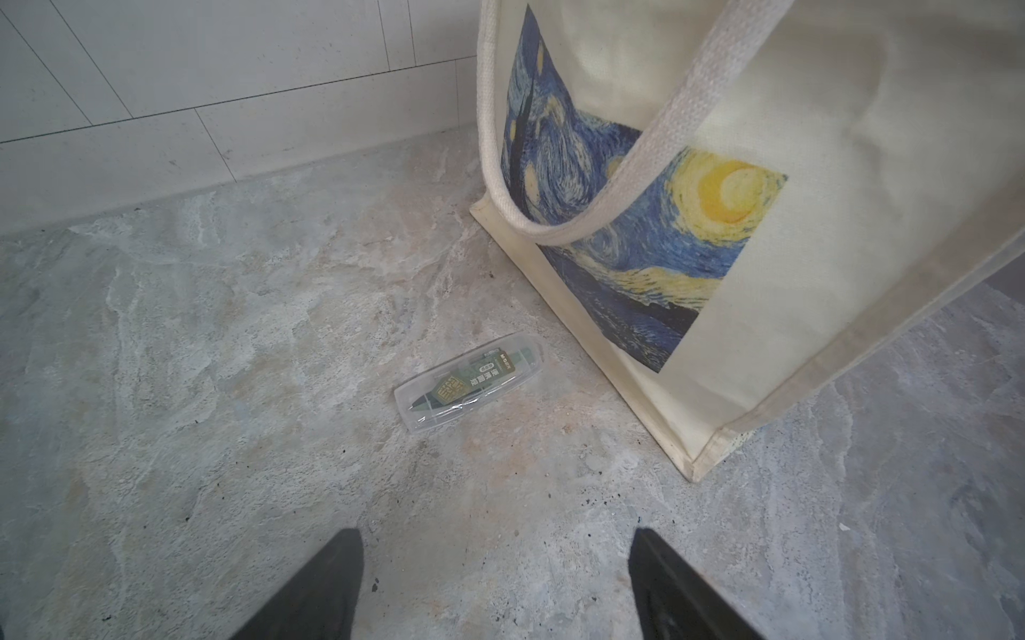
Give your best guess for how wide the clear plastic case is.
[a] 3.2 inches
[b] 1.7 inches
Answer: [b]
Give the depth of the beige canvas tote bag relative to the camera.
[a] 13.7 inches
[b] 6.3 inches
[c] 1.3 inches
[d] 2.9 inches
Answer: [b]
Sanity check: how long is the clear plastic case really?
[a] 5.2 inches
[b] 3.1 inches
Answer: [a]
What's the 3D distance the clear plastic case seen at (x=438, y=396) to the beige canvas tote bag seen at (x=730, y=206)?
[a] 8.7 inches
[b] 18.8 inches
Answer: [a]
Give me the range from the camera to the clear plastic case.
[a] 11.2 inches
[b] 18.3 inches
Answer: [a]
